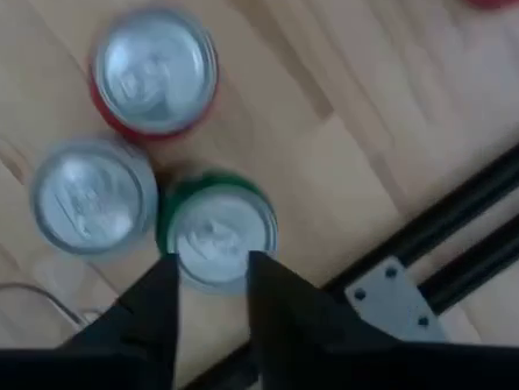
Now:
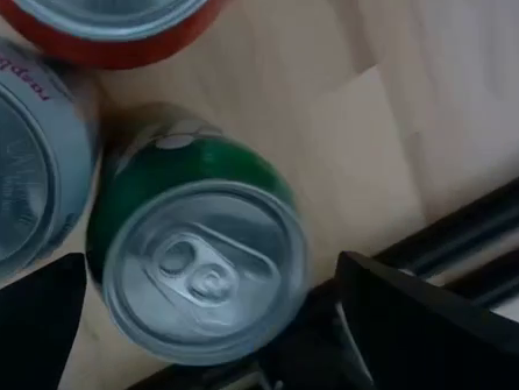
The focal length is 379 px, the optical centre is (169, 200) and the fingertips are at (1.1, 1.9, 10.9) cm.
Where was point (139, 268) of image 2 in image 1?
[185, 241]
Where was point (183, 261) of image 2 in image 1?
[208, 233]
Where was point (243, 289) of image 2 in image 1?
[242, 243]
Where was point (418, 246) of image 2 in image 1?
[401, 236]
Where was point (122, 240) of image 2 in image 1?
[174, 227]
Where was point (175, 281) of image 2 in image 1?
[205, 245]
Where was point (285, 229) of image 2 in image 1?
[262, 214]
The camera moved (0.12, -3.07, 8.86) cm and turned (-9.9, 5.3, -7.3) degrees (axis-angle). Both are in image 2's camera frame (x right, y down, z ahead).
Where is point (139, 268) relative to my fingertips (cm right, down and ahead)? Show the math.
Match in image 1: (185, 241)
Lens distortion: small
Without the rotation = (185, 241) rotated by (9.9, -5.3, 7.3) degrees = (149, 175)
Shift in y = 175 - 268 = -93 px
Pixels from centre = 175 - 200 = -25 px
Depth = (focal length * move down - pixels from centre * move ahead) / shift = (379 * (-3.07) - (-25) * 8.86) / (-93) = (-1163.53 - (-221.5)) / (-93) = -942.03 / (-93) = 10.1 cm
Right of the camera = (x - centre x) * depth / focal length = (139 - 169) * 10.1 / 379 = -0.8 cm
Down from the camera = (y - centre y) * depth / focal length = (268 - 200) * 10.1 / 379 = 1.8 cm
From the fingertips = (right, down, depth) - fingertips = (-0.8, 1.8, 10.1) - (1.1, 1.9, 10.9) = (-1.9, -0.1, -0.8) cm
Would the fingertips close on that exact spot? yes
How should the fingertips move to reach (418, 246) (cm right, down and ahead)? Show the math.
Match in image 1: (401, 236)
Lens distortion: small
Without the rotation = (401, 236) rotated by (9.9, -5.3, 7.3) degrees = (352, 196)
Shift in x = 352 - 418 = -66 px
Pixels from centre = 352 - 169 = 183 px
Depth = (focal length * move right - pixels from centre * move ahead) / shift = (379 * 0.12 - 183 * 8.86) / (-66) = (45.48 - 1621.38) / (-66) = -1575.9 / (-66) = 23.9 cm
Right of the camera ~ 15.9 cm
Down from the camera ~ 2.9 cm
From the fingertips = (right, down, depth) - fingertips = (15.9, 2.9, 23.9) - (1.1, 1.9, 10.9) = (14.8, 1.0, 13.0) cm
Would the fingertips close on that exact spot? no
